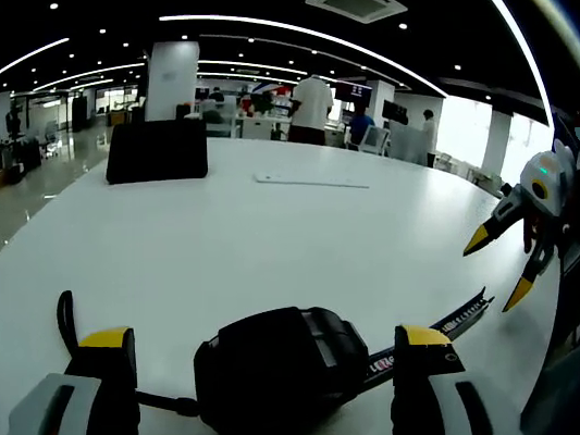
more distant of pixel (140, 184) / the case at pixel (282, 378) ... Pixel (140, 184)
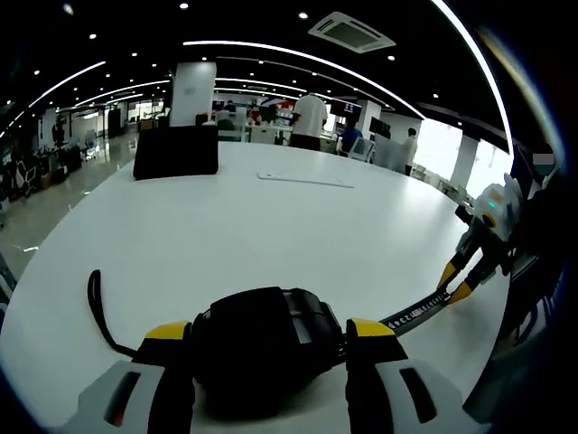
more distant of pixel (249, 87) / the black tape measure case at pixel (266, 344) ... Pixel (249, 87)
